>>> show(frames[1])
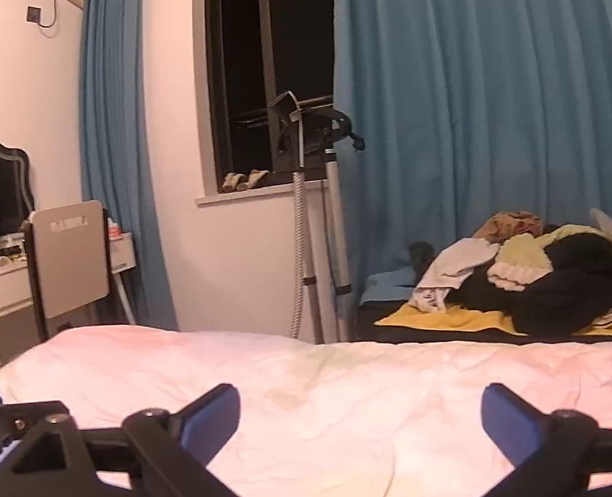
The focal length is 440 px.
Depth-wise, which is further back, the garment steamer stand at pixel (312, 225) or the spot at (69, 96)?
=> the spot at (69, 96)
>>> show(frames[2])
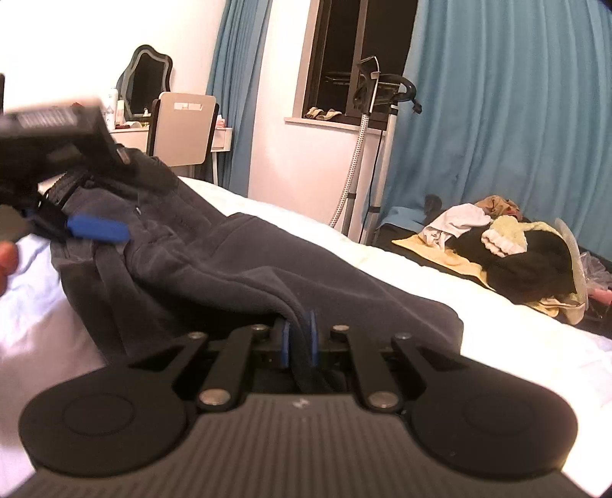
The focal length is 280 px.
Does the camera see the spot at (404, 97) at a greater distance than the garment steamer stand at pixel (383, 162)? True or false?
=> false
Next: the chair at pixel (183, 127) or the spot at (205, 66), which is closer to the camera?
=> the chair at pixel (183, 127)
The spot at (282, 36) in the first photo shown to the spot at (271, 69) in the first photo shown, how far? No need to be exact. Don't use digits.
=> sixteen centimetres
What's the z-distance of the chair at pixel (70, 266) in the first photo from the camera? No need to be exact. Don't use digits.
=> one hundred twenty-three centimetres
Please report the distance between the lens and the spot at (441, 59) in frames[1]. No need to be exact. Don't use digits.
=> one hundred thirty-five centimetres
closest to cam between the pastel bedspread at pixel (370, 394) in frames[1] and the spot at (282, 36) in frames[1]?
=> the pastel bedspread at pixel (370, 394) in frames[1]
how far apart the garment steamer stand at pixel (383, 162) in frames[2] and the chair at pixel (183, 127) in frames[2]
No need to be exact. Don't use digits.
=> eighty-four centimetres
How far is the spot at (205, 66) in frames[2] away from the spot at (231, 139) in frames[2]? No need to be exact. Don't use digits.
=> sixty-four centimetres
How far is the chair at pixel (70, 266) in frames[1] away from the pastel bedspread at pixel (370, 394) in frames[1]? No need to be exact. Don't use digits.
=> one hundred thirteen centimetres
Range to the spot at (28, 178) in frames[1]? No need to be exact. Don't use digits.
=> one hundred seventy centimetres
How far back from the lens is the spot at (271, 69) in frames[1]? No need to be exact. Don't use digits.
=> one hundred seventy-six centimetres
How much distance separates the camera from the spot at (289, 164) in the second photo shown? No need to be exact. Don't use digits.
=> one hundred sixty-eight centimetres
